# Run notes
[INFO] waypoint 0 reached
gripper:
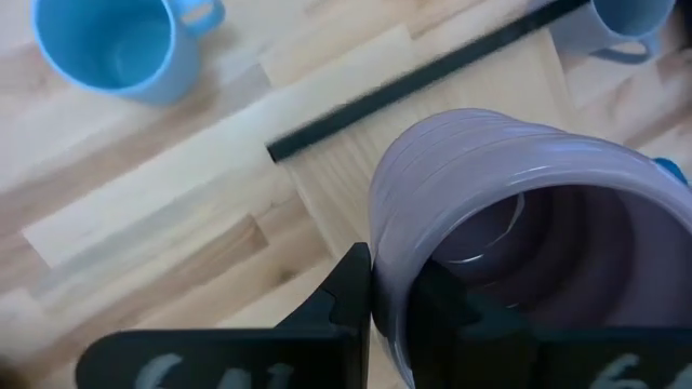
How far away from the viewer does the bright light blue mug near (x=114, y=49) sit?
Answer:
31.0 centimetres.
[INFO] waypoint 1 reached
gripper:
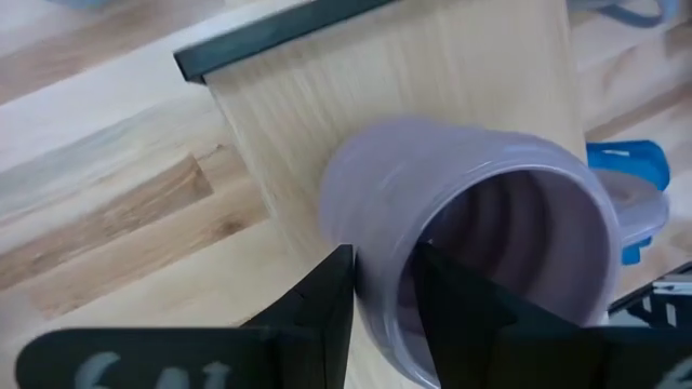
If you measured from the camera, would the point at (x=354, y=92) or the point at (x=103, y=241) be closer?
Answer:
That would be the point at (x=354, y=92).
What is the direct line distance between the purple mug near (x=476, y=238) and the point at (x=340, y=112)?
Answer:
I'd say 9.0 centimetres.
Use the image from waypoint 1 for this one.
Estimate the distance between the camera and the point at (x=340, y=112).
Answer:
Close to 17.9 centimetres.
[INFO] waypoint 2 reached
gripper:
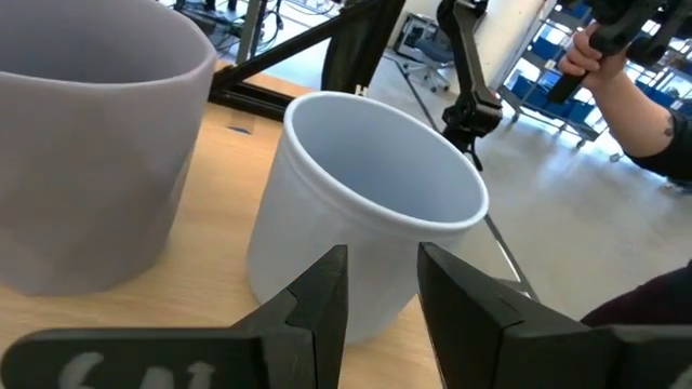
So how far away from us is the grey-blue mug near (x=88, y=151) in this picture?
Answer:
Estimated at 9.4 centimetres.
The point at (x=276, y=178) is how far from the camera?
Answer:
I'd say 13.5 centimetres.
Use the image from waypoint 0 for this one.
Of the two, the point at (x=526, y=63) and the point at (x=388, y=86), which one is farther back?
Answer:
The point at (x=526, y=63), I'd say.
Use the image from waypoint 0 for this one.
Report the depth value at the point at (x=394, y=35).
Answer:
That's 35.6 centimetres.
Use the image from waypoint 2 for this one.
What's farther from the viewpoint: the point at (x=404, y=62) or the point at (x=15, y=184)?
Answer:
the point at (x=404, y=62)
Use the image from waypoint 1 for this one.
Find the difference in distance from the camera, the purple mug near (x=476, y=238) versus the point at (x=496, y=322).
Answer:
Just about 9.6 centimetres.
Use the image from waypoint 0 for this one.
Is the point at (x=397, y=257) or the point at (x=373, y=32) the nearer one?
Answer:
The point at (x=397, y=257) is closest.
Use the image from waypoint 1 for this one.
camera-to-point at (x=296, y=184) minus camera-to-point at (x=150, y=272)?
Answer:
That's about -14.3 centimetres.
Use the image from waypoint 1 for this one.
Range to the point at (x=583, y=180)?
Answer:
Its depth is about 10.0 centimetres.
